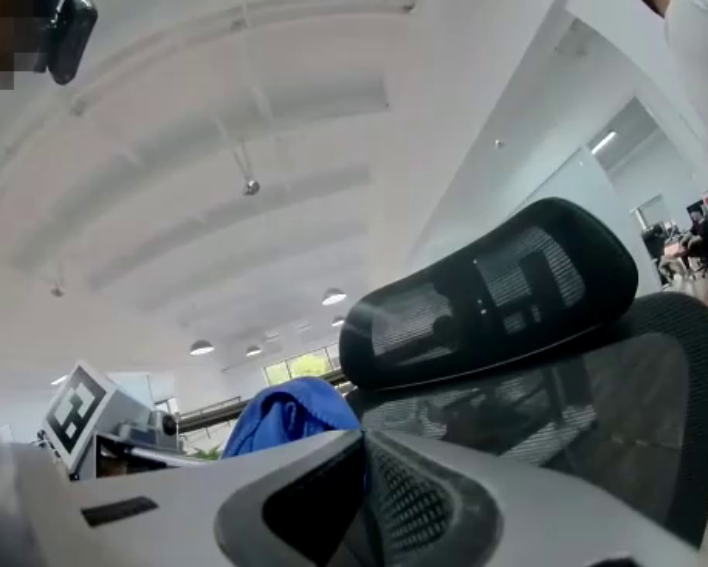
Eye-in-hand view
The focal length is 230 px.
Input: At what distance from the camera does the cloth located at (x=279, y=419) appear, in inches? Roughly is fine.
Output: around 5 inches
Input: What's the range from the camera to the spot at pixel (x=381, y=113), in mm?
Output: around 2649 millimeters
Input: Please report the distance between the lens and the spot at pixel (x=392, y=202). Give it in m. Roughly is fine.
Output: around 3.48 meters
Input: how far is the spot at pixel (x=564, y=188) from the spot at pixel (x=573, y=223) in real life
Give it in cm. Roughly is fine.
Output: around 366 centimeters
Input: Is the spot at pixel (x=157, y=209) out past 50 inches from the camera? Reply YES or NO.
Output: YES
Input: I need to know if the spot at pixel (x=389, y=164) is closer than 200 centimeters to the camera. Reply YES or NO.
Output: NO
